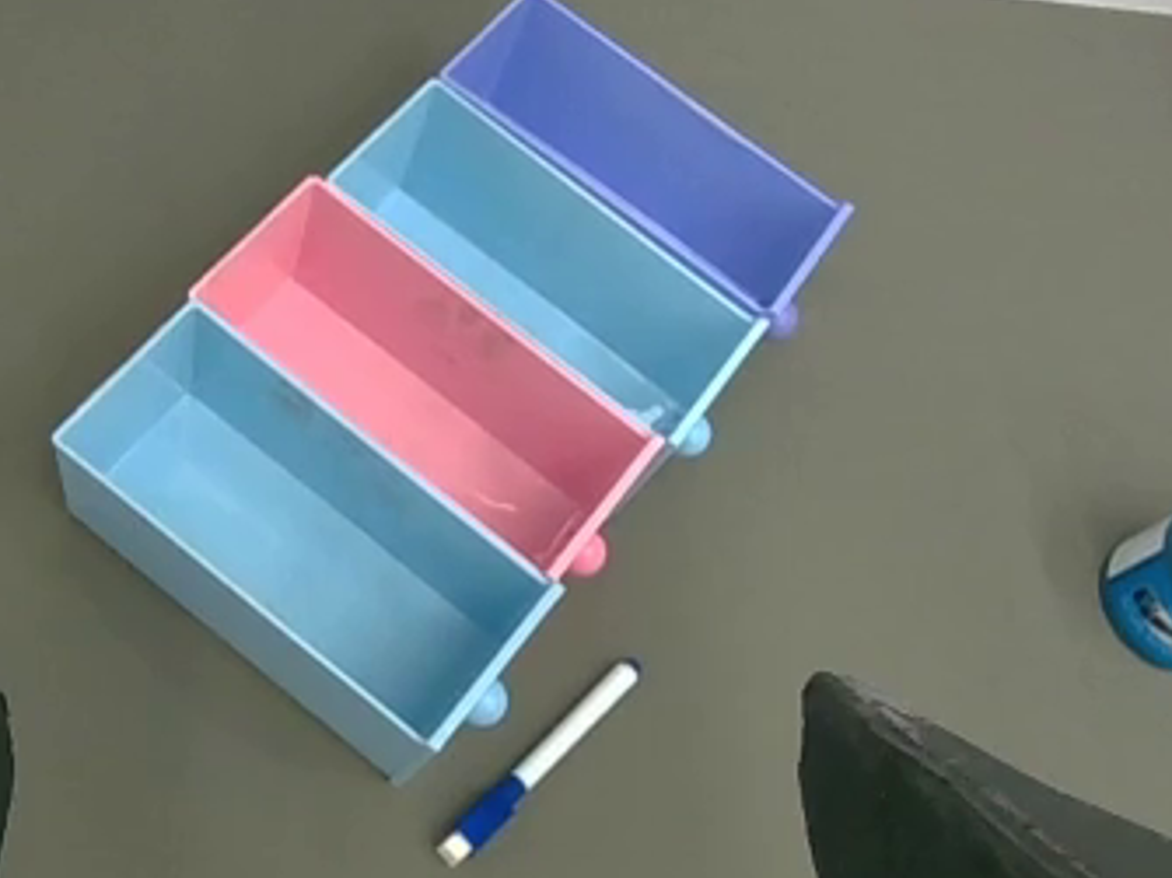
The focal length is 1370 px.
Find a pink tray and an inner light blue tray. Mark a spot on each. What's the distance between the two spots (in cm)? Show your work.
Pink tray: at (320, 288), depth ~ 56.9 cm
Inner light blue tray: at (446, 176), depth ~ 58.6 cm
Offset in the image plane ~ 7.4 cm
Depth offset = 58.6 - 56.9 = 1.7 cm
Total distance = sqrt(offset in the image plane**2 + depth offset**2) = sqrt(7.4**2 + 1.7**2) = 7.6 cm
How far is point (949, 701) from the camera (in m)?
0.573
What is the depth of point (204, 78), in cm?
62.0
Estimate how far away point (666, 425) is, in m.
0.584
